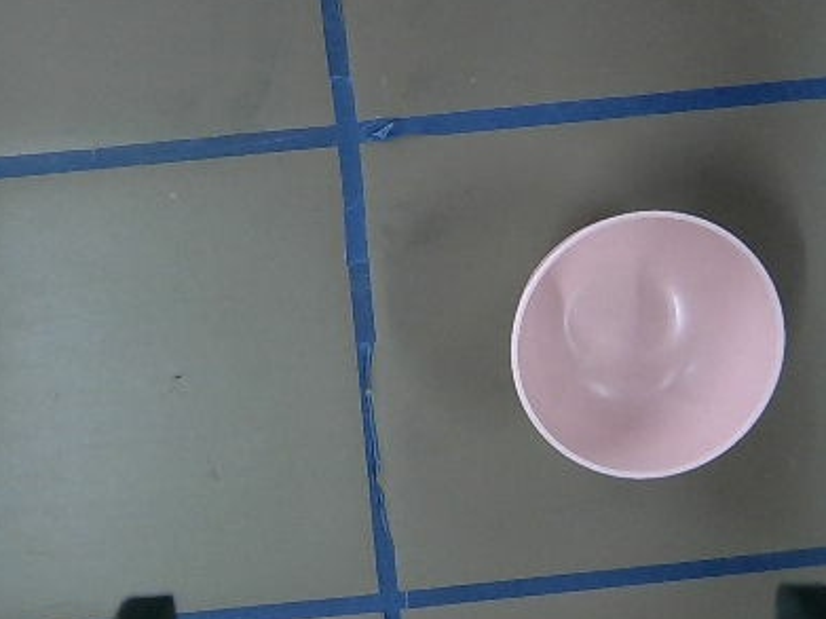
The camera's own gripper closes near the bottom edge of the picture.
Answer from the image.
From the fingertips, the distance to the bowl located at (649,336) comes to 0.334 metres.
